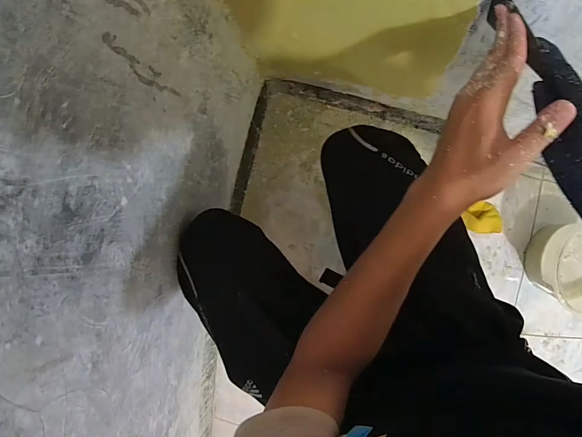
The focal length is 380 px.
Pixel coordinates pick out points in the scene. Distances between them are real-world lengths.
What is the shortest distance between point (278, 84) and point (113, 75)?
538 mm

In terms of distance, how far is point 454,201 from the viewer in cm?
28.9

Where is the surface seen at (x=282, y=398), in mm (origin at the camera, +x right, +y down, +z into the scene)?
(-18, 184, 359)

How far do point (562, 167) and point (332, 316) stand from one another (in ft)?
0.831

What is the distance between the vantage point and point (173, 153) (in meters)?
0.467

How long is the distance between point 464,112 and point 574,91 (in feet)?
0.312

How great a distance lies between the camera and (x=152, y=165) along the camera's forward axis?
1.390 ft

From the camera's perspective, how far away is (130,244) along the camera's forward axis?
410 millimetres

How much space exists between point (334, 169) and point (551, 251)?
49.5 cm

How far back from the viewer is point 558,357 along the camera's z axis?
29.55 inches

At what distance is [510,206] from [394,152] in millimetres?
445

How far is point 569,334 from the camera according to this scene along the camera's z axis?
75.6 cm

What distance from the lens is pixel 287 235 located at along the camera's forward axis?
85.2 centimetres

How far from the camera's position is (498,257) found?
77.1 centimetres

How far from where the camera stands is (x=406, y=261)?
33.0 cm

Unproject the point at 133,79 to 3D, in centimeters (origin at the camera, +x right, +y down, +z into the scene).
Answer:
(-16.3, -12.8, 33.2)

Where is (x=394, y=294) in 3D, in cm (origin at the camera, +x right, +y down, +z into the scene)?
(9.9, 7.6, 35.4)
